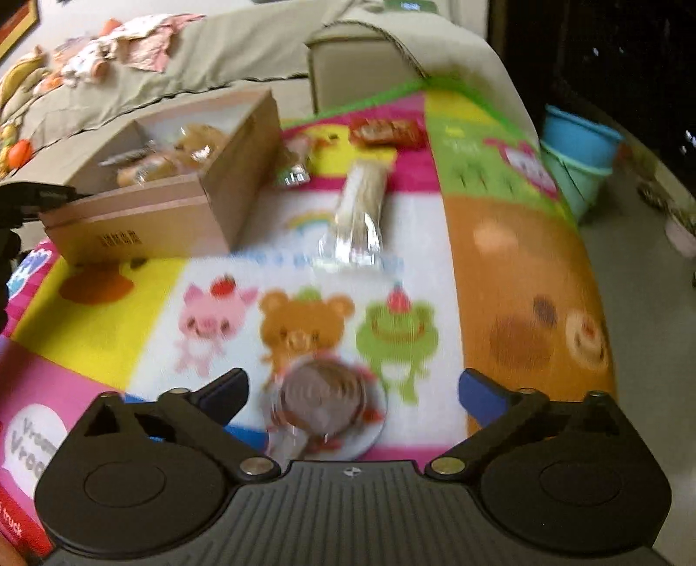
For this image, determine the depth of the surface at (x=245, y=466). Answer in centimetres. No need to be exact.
6
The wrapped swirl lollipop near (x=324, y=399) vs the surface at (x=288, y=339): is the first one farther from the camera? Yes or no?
No
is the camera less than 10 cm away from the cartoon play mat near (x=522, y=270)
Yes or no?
No
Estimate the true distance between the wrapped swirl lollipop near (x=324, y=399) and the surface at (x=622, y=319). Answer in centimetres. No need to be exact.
111
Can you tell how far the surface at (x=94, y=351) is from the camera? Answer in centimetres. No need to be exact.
17
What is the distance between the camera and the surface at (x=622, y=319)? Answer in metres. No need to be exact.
0.80
